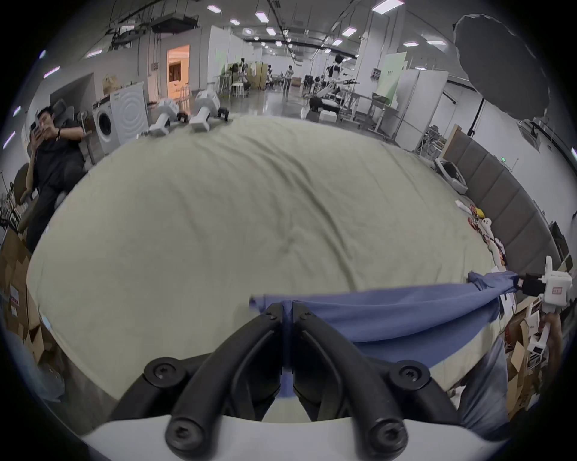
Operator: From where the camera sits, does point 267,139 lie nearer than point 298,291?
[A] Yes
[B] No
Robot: [B]
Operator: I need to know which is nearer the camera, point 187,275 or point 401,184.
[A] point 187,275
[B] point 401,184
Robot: [A]
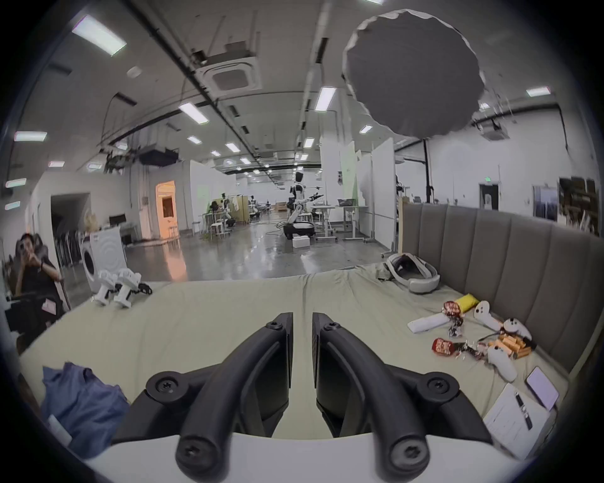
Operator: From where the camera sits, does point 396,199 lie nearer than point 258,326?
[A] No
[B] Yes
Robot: [A]
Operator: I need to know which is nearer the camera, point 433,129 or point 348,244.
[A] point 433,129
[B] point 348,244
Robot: [A]
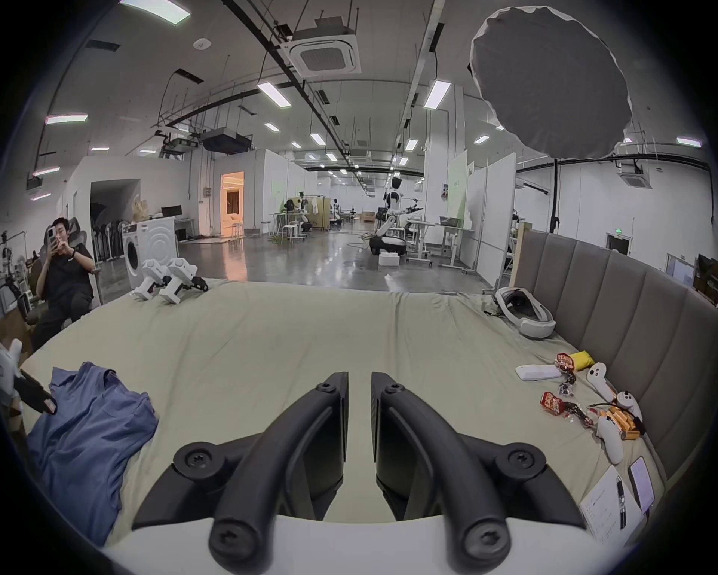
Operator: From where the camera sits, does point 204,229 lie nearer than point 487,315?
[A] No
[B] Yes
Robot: [A]
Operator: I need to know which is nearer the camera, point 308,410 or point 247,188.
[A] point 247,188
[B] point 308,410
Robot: [B]
